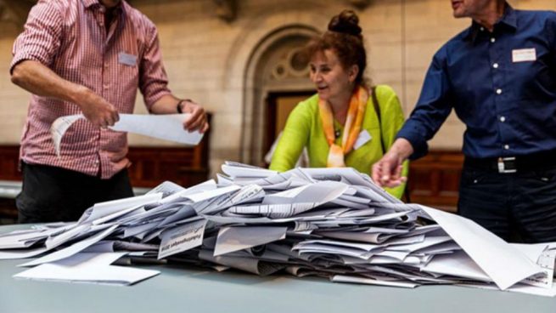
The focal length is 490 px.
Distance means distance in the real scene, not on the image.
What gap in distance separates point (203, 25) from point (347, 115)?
5509 mm

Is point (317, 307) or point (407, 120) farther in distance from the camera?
point (407, 120)

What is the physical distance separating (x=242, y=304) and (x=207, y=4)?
683cm

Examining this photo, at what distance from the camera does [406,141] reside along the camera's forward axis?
125 cm

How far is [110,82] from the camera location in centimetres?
145

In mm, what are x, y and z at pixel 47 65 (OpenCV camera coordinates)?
(-594, -234, 1277)

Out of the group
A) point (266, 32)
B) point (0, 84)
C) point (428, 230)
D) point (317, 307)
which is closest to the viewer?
point (317, 307)

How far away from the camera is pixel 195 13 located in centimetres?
697

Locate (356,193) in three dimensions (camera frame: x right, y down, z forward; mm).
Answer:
(105, 49, 660)

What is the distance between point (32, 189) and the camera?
1.36 metres

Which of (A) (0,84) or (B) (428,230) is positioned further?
(A) (0,84)

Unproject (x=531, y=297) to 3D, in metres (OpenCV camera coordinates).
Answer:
(0.27, 0.15, 0.52)

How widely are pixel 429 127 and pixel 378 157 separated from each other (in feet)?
1.08

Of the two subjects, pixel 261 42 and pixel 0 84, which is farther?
pixel 0 84

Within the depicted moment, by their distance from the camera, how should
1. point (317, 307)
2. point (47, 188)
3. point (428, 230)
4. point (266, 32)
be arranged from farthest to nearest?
point (266, 32), point (47, 188), point (428, 230), point (317, 307)

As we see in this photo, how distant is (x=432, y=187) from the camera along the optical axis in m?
5.47

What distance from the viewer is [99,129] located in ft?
4.78

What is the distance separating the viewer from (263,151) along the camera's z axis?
6957 millimetres

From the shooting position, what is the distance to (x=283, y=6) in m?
6.45

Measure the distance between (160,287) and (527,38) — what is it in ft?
4.52

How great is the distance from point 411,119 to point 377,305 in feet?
3.33

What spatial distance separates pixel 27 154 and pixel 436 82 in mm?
1256

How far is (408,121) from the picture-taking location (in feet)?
4.64
